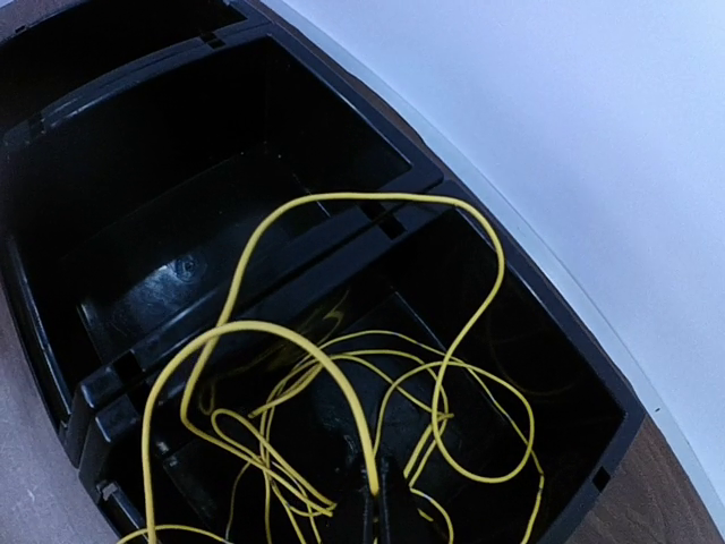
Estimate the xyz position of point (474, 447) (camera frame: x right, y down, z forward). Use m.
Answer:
(0.052, 0.087, 0.170)

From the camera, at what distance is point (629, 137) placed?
16.7 centimetres

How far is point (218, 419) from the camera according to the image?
15.2 centimetres

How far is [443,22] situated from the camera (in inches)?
8.66

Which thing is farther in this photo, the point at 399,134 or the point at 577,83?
the point at 577,83

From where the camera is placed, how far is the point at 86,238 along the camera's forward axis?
0.559ft

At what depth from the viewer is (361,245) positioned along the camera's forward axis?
0.117 meters

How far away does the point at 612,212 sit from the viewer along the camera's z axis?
0.199 m

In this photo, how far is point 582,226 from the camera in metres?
0.222

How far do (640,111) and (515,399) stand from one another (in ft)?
0.524

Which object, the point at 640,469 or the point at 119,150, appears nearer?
the point at 119,150

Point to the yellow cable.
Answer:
[385, 197]

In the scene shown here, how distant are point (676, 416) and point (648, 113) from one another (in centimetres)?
22.1

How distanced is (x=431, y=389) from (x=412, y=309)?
0.135 feet

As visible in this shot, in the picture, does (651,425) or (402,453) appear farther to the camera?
(651,425)

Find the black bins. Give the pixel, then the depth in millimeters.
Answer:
(170, 170), 183 millimeters

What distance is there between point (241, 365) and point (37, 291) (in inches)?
4.26

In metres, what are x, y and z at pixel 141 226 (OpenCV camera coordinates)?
(-0.123, -0.024, 0.183)

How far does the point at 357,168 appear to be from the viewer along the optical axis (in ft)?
0.531
